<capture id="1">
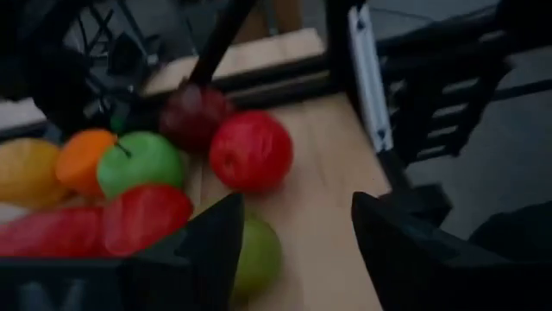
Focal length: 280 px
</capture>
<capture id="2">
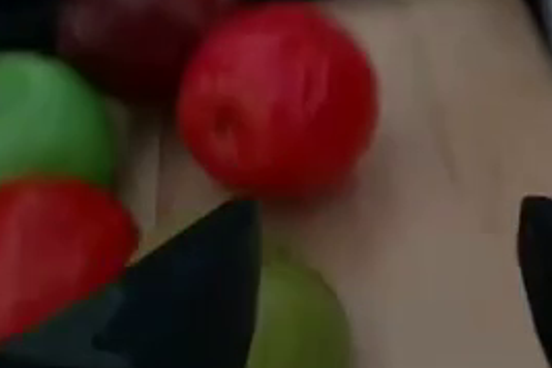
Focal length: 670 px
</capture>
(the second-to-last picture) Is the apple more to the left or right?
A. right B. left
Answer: B. left
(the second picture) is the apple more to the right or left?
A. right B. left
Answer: B. left
